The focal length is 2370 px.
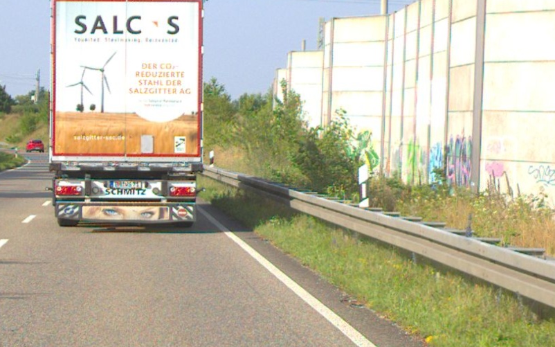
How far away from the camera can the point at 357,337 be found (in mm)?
19432

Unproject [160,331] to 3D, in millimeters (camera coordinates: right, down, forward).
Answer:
(-974, 1305, 19758)

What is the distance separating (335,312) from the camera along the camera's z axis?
2228 cm

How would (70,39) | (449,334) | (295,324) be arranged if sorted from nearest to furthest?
(449,334) → (295,324) → (70,39)

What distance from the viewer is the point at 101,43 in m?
38.3

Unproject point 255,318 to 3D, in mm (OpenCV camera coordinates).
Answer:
(-199, 1291, 21262)

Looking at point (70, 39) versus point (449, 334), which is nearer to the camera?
point (449, 334)

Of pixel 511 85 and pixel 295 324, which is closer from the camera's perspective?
pixel 295 324

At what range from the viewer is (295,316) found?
2157 cm

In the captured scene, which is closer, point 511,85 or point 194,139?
point 194,139

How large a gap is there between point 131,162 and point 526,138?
1298cm

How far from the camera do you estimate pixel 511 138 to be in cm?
4951

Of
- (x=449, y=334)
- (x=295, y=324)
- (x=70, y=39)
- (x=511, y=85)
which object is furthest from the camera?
(x=511, y=85)

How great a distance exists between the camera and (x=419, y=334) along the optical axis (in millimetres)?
19459

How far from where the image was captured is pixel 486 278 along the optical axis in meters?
20.1

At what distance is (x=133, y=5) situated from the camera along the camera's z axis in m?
38.3

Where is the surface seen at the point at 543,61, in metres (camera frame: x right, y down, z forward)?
(5.38, -2.26, 48.39)

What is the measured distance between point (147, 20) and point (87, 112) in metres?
1.78

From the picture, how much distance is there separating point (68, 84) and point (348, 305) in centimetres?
1516

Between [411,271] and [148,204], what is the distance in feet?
44.9

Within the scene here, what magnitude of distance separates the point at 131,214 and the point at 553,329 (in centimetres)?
2645

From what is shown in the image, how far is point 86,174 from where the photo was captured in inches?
1508

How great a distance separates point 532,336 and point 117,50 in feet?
67.4
